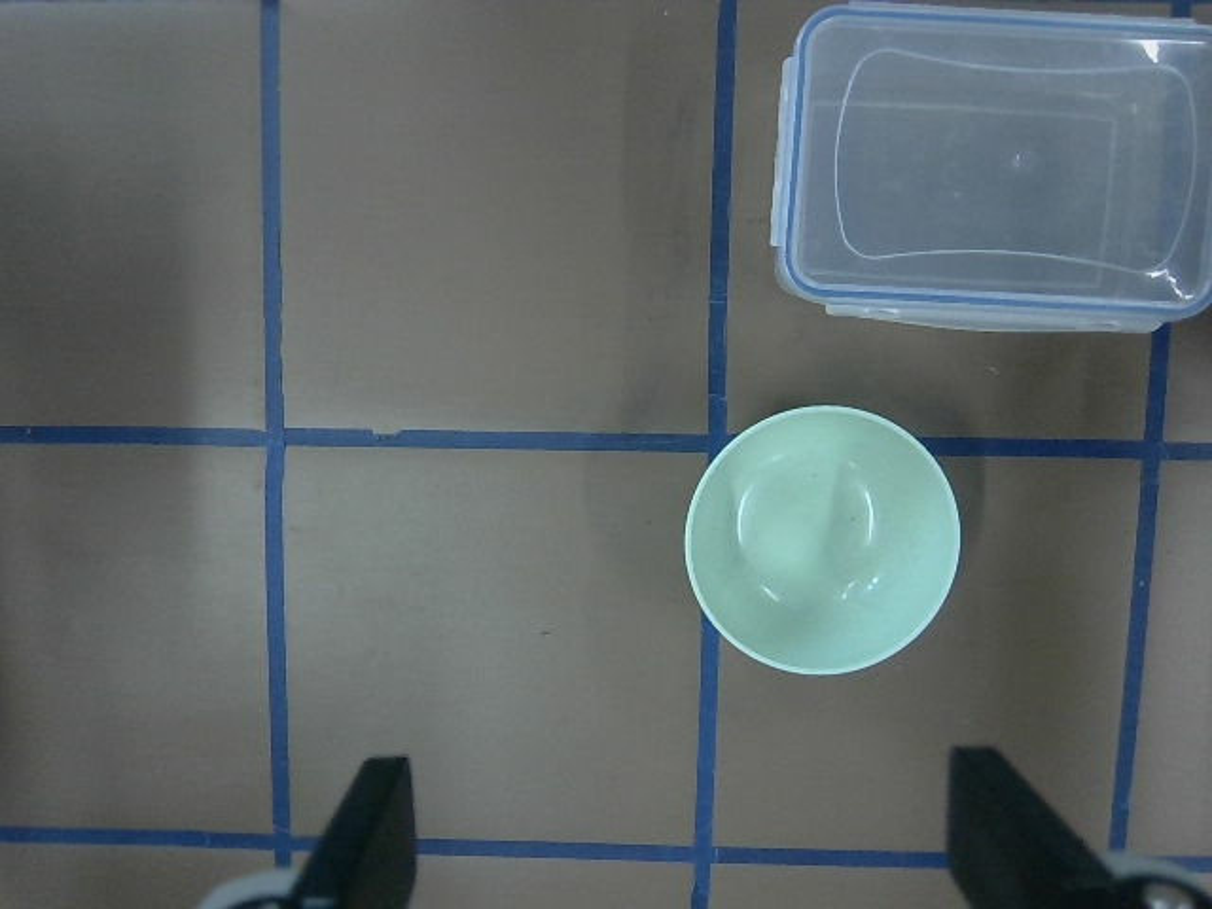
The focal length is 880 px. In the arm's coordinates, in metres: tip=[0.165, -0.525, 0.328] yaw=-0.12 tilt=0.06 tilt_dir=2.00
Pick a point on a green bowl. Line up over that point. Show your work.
Green bowl: at (822, 521)
Spot straight below the gripper: (654, 535)
Offset right in the image: about 0.092 m
Offset up in the image: about 0.007 m
Image right, in the arm's axes = (cos(yaw), sin(yaw)) = (cos(-0.12), sin(-0.12)) = (0.993, -0.120)
Image up, in the arm's axes = (-sin(yaw), cos(yaw)) = (0.120, 0.993)
Move = offset right * image right + offset up * image up = 0.092 * (0.993, -0.120) + 0.007 * (0.120, 0.993) = (0.092, -0.004) m
New position = tip + move = (0.165, -0.525) + (0.092, -0.004) = (0.257, -0.529) m
Distance to move = sqrt(0.092^2 + (-0.004)^2) = 0.092 m
Already lined up (within 0.02 m)? 0.092 >= 0.02, so no
